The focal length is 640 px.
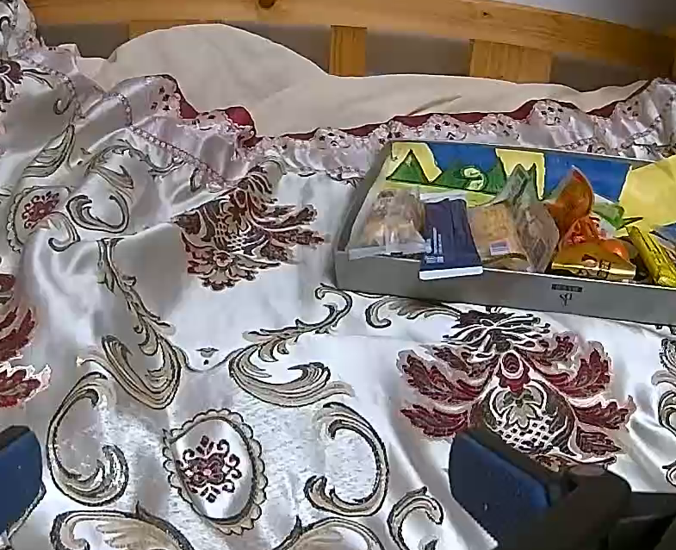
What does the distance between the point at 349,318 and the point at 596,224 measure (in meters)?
0.256

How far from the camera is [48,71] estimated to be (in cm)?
60.7

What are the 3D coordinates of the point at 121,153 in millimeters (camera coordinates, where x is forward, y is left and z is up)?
(570, 201, 116)

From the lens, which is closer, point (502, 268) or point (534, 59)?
point (502, 268)

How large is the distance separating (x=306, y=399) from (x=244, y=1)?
1.917 ft

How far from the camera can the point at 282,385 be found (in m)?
0.369

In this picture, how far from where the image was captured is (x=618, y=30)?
0.805m

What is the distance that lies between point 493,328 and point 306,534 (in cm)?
21.7

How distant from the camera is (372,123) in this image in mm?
737

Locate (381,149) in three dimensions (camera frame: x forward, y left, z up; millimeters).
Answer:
(675, -48, 133)

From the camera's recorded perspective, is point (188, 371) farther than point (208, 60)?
No

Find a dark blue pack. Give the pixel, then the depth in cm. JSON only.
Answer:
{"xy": [449, 240], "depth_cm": 49.8}

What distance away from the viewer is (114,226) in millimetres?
477

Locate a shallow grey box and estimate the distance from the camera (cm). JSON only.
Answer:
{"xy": [543, 294], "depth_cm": 47.1}

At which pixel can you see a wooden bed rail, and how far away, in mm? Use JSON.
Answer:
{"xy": [328, 3], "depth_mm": 766}

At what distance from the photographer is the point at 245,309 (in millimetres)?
466

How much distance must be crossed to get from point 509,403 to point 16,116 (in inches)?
20.66

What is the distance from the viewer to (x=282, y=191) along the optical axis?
625 millimetres

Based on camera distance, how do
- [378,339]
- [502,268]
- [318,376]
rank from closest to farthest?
[318,376] → [378,339] → [502,268]

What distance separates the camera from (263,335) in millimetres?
443
